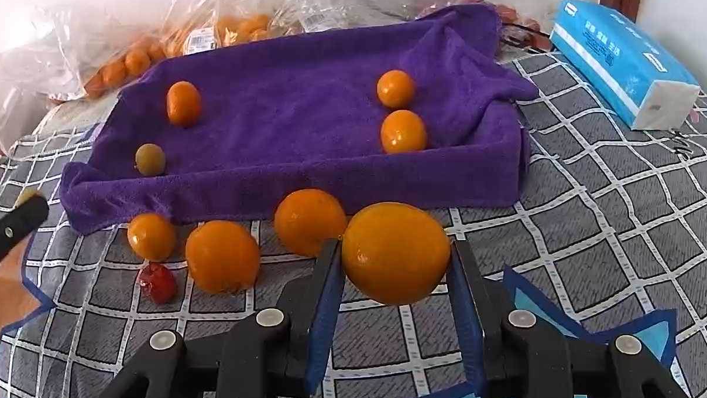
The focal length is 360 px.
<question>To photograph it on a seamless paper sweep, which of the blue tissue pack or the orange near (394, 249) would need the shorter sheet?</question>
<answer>The orange</answer>
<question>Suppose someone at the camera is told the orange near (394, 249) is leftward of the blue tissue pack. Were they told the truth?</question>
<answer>Yes</answer>
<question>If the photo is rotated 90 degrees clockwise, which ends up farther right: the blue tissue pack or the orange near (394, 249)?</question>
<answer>The blue tissue pack</answer>
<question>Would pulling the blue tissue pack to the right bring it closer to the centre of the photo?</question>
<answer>No</answer>
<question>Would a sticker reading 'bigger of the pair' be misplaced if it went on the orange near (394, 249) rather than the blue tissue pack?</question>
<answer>Yes</answer>
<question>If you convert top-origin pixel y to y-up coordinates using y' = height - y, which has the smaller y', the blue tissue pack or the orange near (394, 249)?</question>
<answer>The orange</answer>
